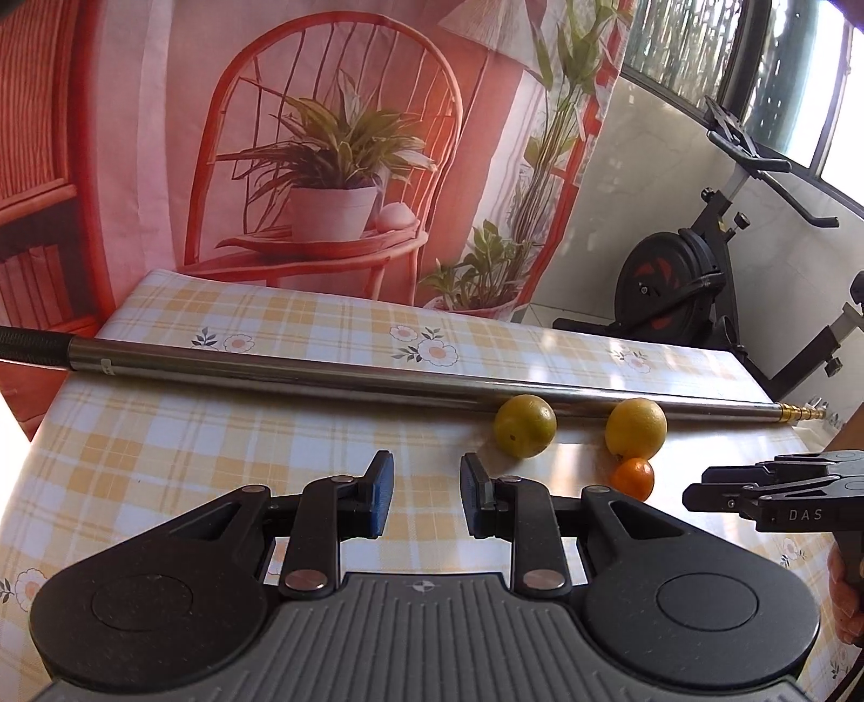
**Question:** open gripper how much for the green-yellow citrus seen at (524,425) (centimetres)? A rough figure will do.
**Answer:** 5 cm

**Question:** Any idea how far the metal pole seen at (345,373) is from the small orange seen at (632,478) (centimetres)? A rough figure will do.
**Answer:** 23 cm

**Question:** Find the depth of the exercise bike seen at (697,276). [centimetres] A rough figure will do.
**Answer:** 103 cm

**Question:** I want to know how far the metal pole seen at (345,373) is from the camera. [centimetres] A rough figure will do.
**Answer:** 28 cm

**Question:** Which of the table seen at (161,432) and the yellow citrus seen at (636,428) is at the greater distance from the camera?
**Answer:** The yellow citrus

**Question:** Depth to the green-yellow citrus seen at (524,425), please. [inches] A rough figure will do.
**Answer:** 11 in

